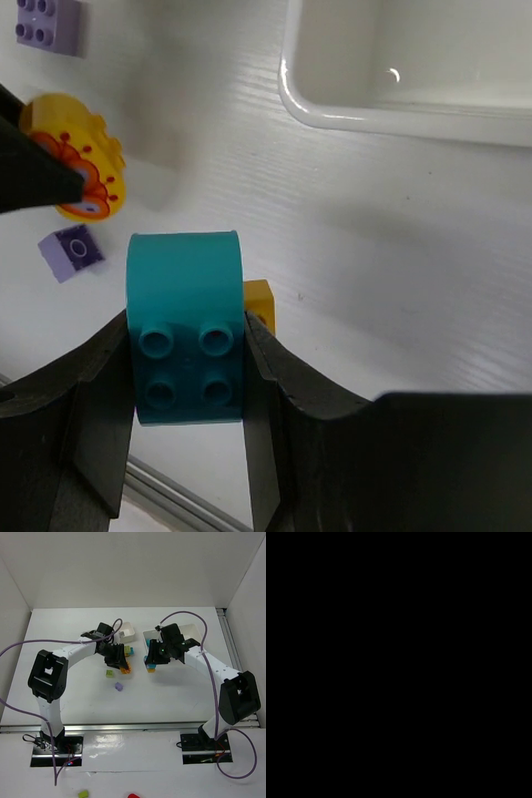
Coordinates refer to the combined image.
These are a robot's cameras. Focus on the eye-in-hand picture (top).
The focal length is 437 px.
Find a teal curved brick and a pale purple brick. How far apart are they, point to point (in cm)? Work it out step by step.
Teal curved brick: at (184, 288), depth ≈ 11.6 cm
Pale purple brick: at (48, 25), depth ≈ 25.6 cm
Difference across the image ≈ 17.3 cm
Depth difference = 25.6 - 11.6 = 14.0 cm
Distance = sqrt(difference across the image^2 + depth difference^2) = sqrt(17.3^2 + 14.0^2) = 22.3 cm
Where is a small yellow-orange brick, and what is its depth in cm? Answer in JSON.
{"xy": [260, 302], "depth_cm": 15.6}
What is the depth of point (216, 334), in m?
0.119
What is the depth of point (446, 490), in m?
0.030
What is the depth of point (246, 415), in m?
0.110
